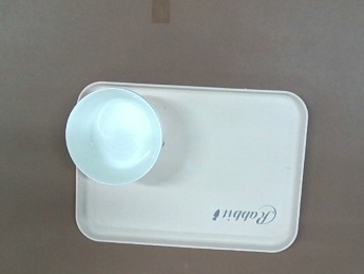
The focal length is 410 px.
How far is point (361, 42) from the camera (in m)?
0.53
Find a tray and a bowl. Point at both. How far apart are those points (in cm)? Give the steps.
Tray: pixel (250, 149), depth ≈ 55.3 cm
Bowl: pixel (114, 136), depth ≈ 54.3 cm
Gap across the image ≈ 18.3 cm
Depth gap = 55.3 - 54.3 = 1.0 cm
Total distance = √(gap across the image² + depth gap²) = √(18.3² + 1.0²) = 18.3 cm
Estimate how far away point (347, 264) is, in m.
0.57
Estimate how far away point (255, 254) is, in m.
0.57
